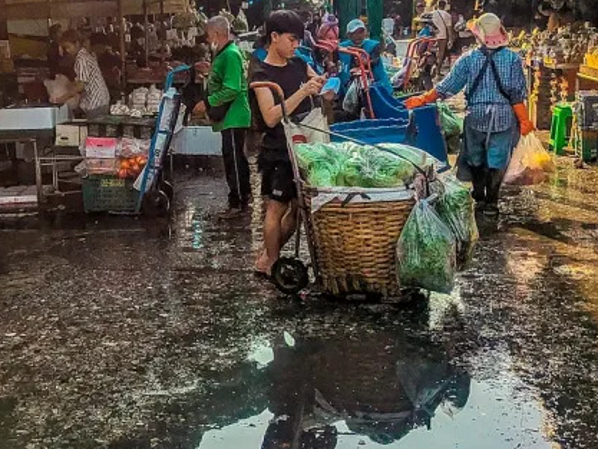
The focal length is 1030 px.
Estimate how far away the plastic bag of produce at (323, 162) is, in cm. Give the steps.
Endpoints: (295, 159), (347, 159)
Physical span: about 33.0 cm
Apparent span = 347 - 295 = 52 px
Depth = focal length * physical span / apparent span = 1030 * 33.0 / 52 = 653.7 cm
